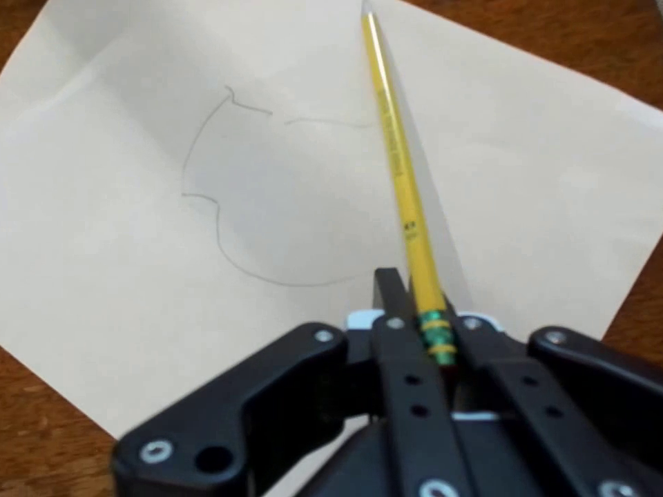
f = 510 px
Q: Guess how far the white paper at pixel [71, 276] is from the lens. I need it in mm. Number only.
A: 211
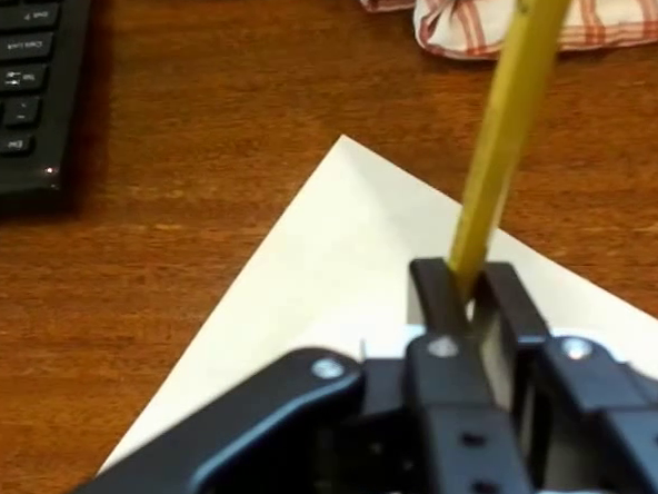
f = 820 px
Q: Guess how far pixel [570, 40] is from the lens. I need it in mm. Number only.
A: 372
